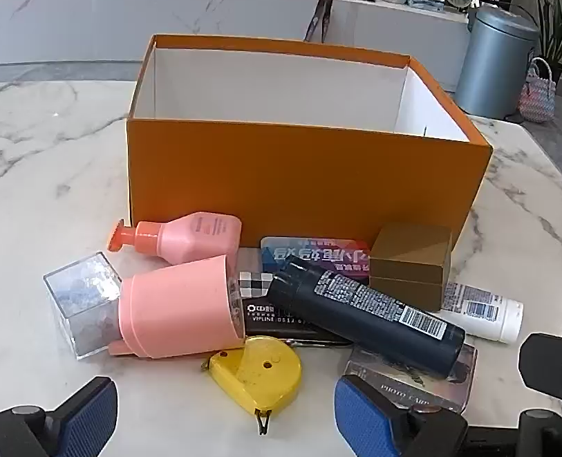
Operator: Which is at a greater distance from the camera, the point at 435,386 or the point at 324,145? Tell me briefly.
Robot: The point at 324,145 is further.
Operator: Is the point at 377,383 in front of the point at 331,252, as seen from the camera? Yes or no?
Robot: Yes
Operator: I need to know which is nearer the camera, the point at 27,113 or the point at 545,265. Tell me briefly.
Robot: The point at 545,265.
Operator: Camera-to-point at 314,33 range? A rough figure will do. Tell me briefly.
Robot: It's 176 cm away.
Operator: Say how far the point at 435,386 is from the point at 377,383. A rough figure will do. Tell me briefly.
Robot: approx 4 cm
